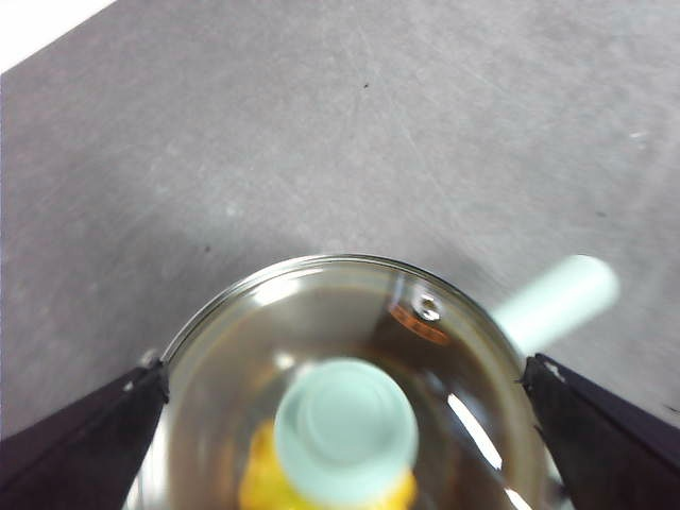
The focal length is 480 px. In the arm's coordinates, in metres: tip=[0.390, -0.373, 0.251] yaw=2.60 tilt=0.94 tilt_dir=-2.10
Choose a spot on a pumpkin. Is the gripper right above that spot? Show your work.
Pumpkin: pixel (260, 487)
Where the gripper would land: (354, 406)
Offset right in the image: about -0.038 m
Offset up in the image: about -0.014 m
Image right, in the arm's axes = (cos(yaw), sin(yaw)) = (cos(2.60), sin(2.60)) = (-0.857, 0.516)
Image up, in the arm's axes = (-sin(yaw), cos(yaw)) = (-0.516, -0.857)
Move = offset right * image right + offset up * image up = -0.038 * (-0.857, 0.516) + (-0.014) * (-0.516, -0.857) = (0.040, -0.008) m
Goal = tip + move = (0.390, -0.373) + (0.040, -0.008) = (0.430, -0.381) m
Distance to move = sqrt(0.040^2 + (-0.008)^2) = 0.041 m
Lined up (within 0.02 m)? 0.041 >= 0.02, so no
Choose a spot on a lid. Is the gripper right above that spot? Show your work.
Lid: pixel (320, 308)
Where the gripper would land: (354, 406)
Offset right in the image: about -0.015 m
Offset up in the image: about 0.056 m
Image right, in the arm's axes = (cos(yaw), sin(yaw)) = (cos(2.60), sin(2.60)) = (-0.857, 0.516)
Image up, in the arm's axes = (-sin(yaw), cos(yaw)) = (-0.516, -0.857)
Move = offset right * image right + offset up * image up = -0.015 * (-0.857, 0.516) + 0.056 * (-0.516, -0.857) = (-0.016, -0.056) m
Goal = tip + move = (0.390, -0.373) + (-0.016, -0.056) = (0.374, -0.429) m
Distance to move = sqrt((-0.016)^2 + (-0.056)^2) = 0.058 m
Lined up (within 0.02 m)? 0.058 >= 0.02, so no
